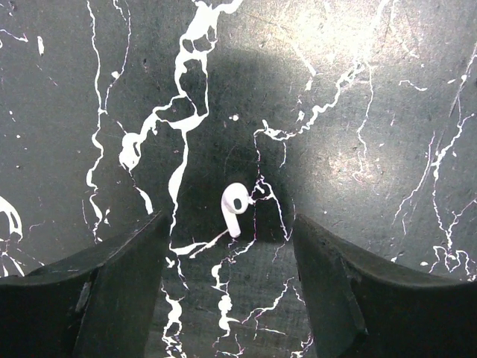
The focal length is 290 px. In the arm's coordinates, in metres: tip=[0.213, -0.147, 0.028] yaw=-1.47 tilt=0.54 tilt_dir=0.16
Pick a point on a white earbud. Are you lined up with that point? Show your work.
White earbud: pixel (235, 199)
Going straight down, the gripper lands at: (230, 214)
Error right in the picture ≈ 0.003 m
Error up in the picture ≈ 0.010 m
Picture right, in the arm's axes = (cos(yaw), sin(yaw)) = (cos(-1.47), sin(-1.47)) = (0.101, -0.995)
Picture up, in the arm's axes = (-sin(yaw), cos(yaw)) = (0.995, 0.101)
Move = error right · picture right + error up · picture up = 0.003 · (0.101, -0.995) + 0.010 · (0.995, 0.101) = (0.010, -0.002) m
Target = tip + move = (0.213, -0.147) + (0.010, -0.002) = (0.223, -0.149) m
Length of the move = √(0.010² + (-0.002)²) = 0.010 m
Lined up (within 0.02 m)? 0.010 < 0.02, so yes
